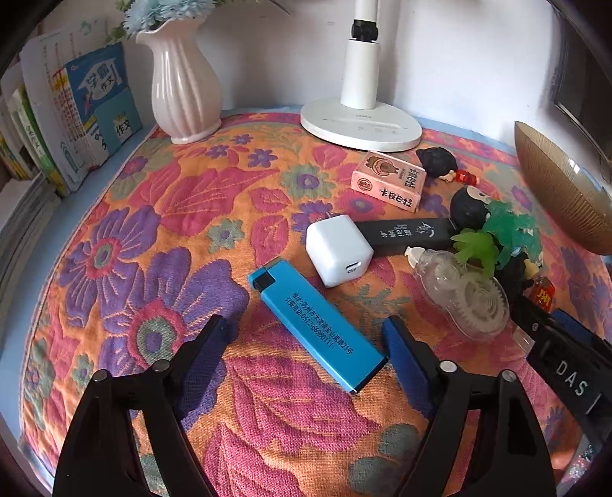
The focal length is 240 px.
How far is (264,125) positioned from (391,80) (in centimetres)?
23.5

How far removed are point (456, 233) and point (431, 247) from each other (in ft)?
0.087

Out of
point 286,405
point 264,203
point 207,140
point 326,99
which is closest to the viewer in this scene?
point 286,405

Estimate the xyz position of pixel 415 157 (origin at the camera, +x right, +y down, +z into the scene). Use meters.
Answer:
(0.122, -0.106, 0.218)

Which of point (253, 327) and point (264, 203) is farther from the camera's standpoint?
point (264, 203)

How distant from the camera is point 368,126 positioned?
229 millimetres

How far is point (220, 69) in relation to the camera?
279mm

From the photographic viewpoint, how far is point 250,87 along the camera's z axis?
31.3cm

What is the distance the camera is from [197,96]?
20.3 cm

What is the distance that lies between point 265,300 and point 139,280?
9.0 centimetres

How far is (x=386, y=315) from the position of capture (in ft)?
0.394

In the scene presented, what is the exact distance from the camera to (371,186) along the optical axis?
0.170 meters

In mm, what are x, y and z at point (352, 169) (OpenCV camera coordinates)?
(45, -77, 199)

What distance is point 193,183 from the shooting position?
187 millimetres

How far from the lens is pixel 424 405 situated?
2.38 inches

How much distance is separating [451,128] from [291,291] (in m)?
0.372

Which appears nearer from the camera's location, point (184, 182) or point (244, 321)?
point (244, 321)

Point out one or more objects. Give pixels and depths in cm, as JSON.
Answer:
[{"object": "blue lighter", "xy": [318, 325], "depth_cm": 10.7}]
